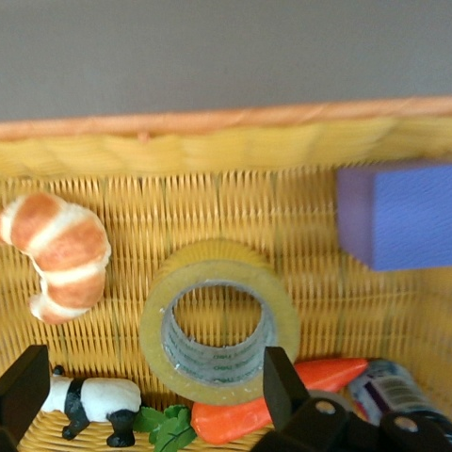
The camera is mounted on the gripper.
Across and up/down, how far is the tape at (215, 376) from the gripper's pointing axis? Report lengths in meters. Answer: Right 0.037 meters and down 0.057 meters
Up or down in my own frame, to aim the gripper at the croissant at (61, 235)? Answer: Up
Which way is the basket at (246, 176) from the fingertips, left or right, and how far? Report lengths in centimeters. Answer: Right 6.1 centimeters
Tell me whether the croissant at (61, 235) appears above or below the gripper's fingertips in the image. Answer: Above
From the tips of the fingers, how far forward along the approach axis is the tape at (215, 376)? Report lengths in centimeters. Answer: 10.5 centimeters
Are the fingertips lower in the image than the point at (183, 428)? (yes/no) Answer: No
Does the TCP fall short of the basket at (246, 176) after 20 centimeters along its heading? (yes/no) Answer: No
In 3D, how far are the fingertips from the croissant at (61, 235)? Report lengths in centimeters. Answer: 12.6 centimeters
